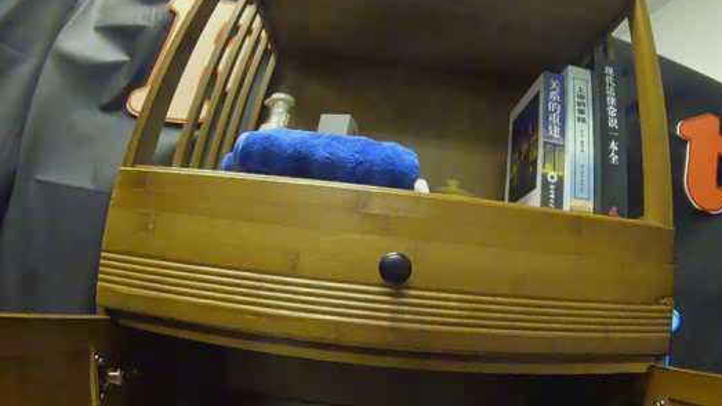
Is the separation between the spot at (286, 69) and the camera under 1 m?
yes

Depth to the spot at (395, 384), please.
0.628 m.

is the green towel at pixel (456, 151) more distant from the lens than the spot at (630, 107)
I don't see a green towel.

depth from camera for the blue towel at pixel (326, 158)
0.398 m.

